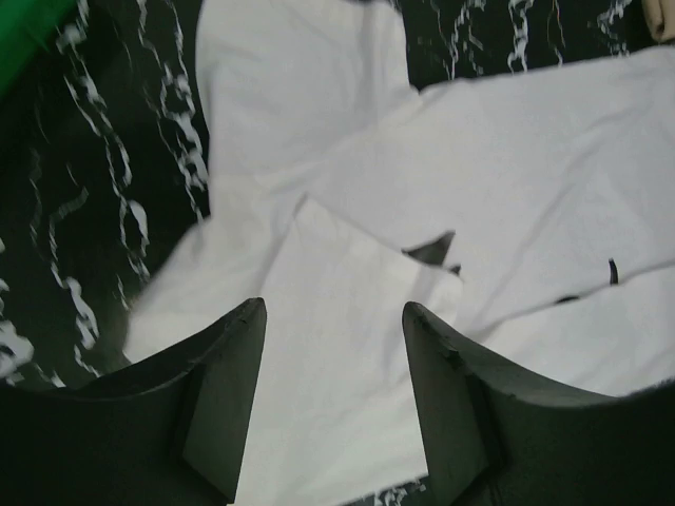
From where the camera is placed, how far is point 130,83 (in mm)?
307

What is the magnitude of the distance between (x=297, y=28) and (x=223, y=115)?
3.76 inches

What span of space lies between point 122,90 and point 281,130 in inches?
4.76

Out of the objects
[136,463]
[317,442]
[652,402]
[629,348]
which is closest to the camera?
[652,402]

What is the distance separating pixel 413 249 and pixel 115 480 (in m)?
0.33

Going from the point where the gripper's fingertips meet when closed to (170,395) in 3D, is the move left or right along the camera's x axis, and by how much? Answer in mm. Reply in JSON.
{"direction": "left", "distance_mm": 26}

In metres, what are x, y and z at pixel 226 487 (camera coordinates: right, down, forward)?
(-0.028, 0.057, 0.101)

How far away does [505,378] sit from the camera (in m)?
0.08

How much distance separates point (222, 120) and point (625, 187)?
40.8 cm

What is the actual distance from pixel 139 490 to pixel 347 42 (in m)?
0.36

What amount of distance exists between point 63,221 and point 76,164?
0.141 feet

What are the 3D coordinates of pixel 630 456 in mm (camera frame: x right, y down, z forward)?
(29, 20, 41)

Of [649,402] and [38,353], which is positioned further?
[38,353]

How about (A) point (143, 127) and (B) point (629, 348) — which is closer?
(A) point (143, 127)

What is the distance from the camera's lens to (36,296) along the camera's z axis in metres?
0.30

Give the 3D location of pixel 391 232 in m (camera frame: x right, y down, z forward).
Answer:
(0.046, -0.021, 0.362)

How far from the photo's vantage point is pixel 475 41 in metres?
0.38

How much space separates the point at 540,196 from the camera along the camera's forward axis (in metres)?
0.40

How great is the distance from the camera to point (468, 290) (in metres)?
0.39

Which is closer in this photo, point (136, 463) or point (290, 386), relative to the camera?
point (136, 463)

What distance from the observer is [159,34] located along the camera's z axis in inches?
12.19

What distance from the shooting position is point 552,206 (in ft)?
1.33

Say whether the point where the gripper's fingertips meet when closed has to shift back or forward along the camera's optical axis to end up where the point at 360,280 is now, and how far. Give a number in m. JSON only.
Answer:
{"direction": "forward", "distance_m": 0.207}

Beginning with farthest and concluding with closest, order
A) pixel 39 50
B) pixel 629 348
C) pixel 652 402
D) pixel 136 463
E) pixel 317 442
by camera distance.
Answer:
pixel 629 348 > pixel 317 442 > pixel 39 50 > pixel 136 463 > pixel 652 402

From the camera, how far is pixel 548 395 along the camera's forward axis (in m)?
0.07

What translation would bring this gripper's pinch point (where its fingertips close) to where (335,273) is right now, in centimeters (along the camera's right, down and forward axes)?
(-0.1, -0.5, 20.1)

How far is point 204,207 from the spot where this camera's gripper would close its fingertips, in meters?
0.21
